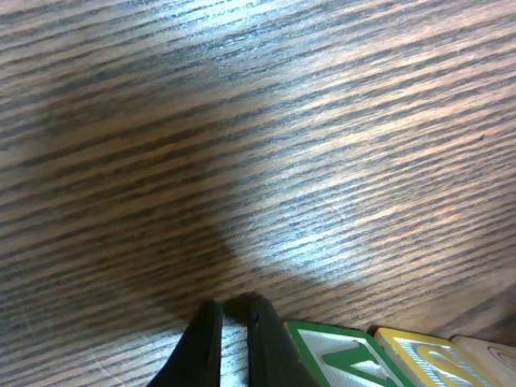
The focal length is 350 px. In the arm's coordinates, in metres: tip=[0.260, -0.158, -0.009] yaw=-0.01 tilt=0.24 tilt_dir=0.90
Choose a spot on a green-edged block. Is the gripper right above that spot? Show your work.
Green-edged block: pixel (349, 361)
Where the gripper would land: (225, 313)
Error right in the image ≈ 0.029 m
Error up in the image ≈ -0.005 m
Image right, in the arm's axes = (cos(yaw), sin(yaw)) = (cos(-0.01), sin(-0.01)) = (1.000, -0.010)
Image up, in the arm's axes = (-sin(yaw), cos(yaw)) = (0.010, 1.000)
Move = error right × image right + error up × image up = 0.029 × (1.000, -0.010) + (-0.005) × (0.010, 1.000) = (0.029, -0.005) m
New position = tip + move = (0.260, -0.158) + (0.029, -0.005) = (0.289, -0.163) m
Length of the move = √(0.029² + (-0.005)²) = 0.029 m
Lined up (within 0.02 m)? 0.029 ≥ 0.02, so no
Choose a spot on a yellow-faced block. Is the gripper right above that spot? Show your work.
Yellow-faced block: pixel (435, 364)
Where the gripper would land: (225, 313)
Error right in the image ≈ 0.055 m
Error up in the image ≈ -0.010 m
Image right, in the arm's axes = (cos(yaw), sin(yaw)) = (cos(-0.01), sin(-0.01)) = (1.000, -0.010)
Image up, in the arm's axes = (-sin(yaw), cos(yaw)) = (0.010, 1.000)
Move = error right × image right + error up × image up = 0.055 × (1.000, -0.010) + (-0.010) × (0.010, 1.000) = (0.055, -0.011) m
New position = tip + move = (0.260, -0.158) + (0.055, -0.011) = (0.315, -0.169) m
Length of the move = √(0.055² + (-0.011)²) = 0.056 m
Lined up (within 0.02 m)? 0.056 ≥ 0.02, so no
